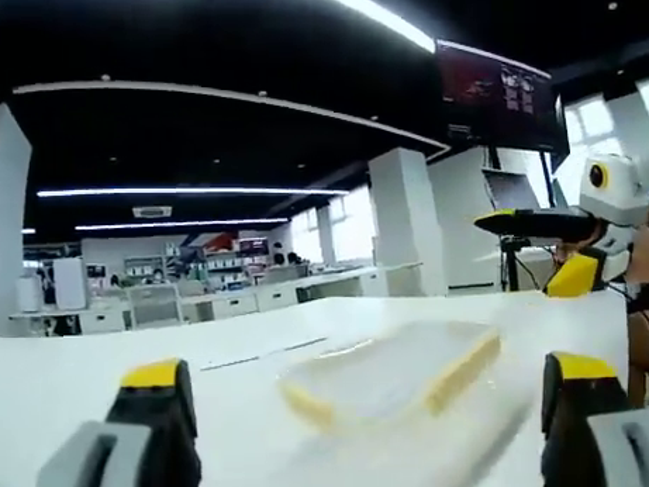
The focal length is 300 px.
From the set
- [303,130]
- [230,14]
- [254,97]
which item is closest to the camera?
[230,14]

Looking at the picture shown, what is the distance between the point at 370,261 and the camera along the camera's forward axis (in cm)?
553.0

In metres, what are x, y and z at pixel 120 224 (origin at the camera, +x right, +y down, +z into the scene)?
(-4.372, -0.312, 5.215)

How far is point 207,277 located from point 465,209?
4899mm

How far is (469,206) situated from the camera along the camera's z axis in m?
4.481

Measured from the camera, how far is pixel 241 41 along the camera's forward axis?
206.3cm

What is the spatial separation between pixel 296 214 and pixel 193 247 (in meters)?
2.381

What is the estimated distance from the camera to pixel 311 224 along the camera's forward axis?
20.328 ft

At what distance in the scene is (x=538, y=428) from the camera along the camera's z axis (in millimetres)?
157

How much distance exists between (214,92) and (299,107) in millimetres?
991

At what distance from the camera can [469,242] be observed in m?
4.493

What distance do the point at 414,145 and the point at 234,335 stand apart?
460.6 cm

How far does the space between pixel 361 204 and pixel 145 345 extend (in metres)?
5.384

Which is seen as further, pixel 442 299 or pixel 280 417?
pixel 442 299

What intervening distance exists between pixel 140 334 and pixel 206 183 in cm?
467.5

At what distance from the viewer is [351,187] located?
5.907 m

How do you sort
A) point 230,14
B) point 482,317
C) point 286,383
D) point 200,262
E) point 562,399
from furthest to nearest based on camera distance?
point 200,262, point 230,14, point 482,317, point 286,383, point 562,399

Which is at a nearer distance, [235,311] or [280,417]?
[280,417]

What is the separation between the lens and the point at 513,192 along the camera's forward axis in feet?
2.839

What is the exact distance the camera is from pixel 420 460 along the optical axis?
176 millimetres

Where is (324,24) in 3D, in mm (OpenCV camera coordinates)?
(-64, -1845, 2028)

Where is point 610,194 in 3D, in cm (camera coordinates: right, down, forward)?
(24.7, -3.8, 16.6)
